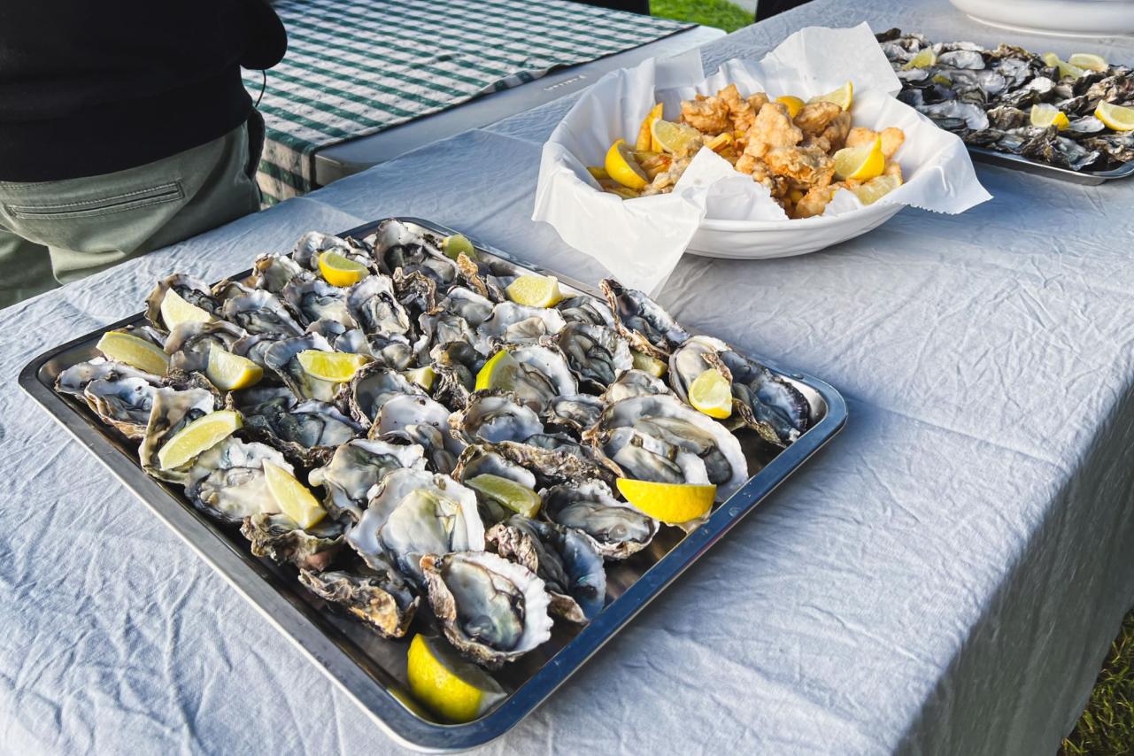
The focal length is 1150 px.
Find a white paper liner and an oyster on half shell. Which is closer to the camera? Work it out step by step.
White paper liner: pixel (713, 177), depth ≈ 100.4 cm
Oyster on half shell: pixel (416, 520), depth ≈ 72.4 cm
Depths: 72.4 < 100.4
Closer to the camera: oyster on half shell
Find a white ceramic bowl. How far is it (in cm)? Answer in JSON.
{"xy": [783, 234], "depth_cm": 101.0}
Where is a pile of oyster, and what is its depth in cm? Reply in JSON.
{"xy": [438, 429], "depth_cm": 80.1}
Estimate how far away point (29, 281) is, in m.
1.376
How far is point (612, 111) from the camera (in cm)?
118.5
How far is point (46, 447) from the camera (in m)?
0.844
